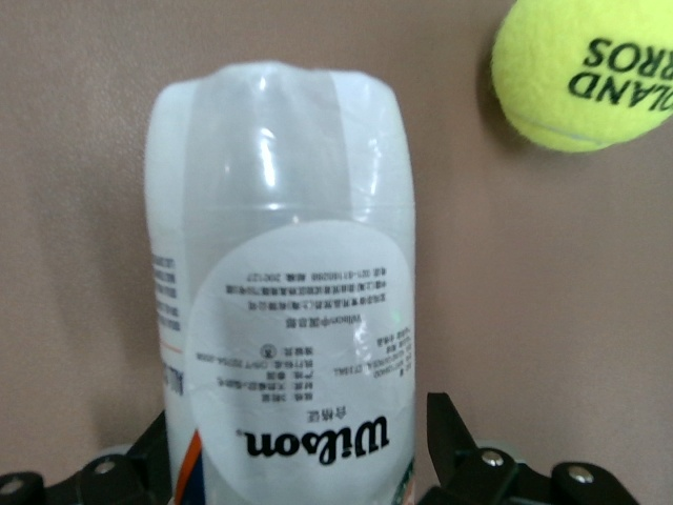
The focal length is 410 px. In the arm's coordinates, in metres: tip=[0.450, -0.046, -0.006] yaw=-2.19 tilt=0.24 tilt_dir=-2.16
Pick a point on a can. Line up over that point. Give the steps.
Can: at (284, 305)
Spot straight below the gripper: (309, 396)
Error right in the picture ≈ -0.016 m
Error up in the picture ≈ 0.056 m
Picture right, in the arm's axes = (cos(yaw), sin(yaw)) = (cos(-2.19), sin(-2.19)) = (-0.580, -0.814)
Picture up, in the arm's axes = (-sin(yaw), cos(yaw)) = (0.814, -0.580)
Move = error right × picture right + error up × picture up = -0.016 × (-0.580, -0.814) + 0.056 × (0.814, -0.580) = (0.055, -0.019) m
Target = tip + move = (0.450, -0.046) + (0.055, -0.019) = (0.505, -0.065) m
Length of the move = √(0.055² + (-0.019)²) = 0.058 m
Already lined up (within 0.02 m)? 0.058 ≥ 0.02, so no
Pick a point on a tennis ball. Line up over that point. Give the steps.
Tennis ball: at (584, 67)
Spot straight below the gripper: (309, 396)
Error right in the picture ≈ 0.082 m
Error up in the picture ≈ 0.120 m
Picture right, in the arm's axes = (cos(yaw), sin(yaw)) = (cos(-2.19), sin(-2.19)) = (-0.580, -0.814)
Picture up, in the arm's axes = (-sin(yaw), cos(yaw)) = (0.814, -0.580)
Move = error right × picture right + error up × picture up = 0.082 × (-0.580, -0.814) + 0.120 × (0.814, -0.580) = (0.050, -0.136) m
Target = tip + move = (0.450, -0.046) + (0.050, -0.136) = (0.500, -0.182) m
Length of the move = √(0.050² + (-0.136)²) = 0.145 m
Already lined up (within 0.02 m)? 0.145 ≥ 0.02, so no
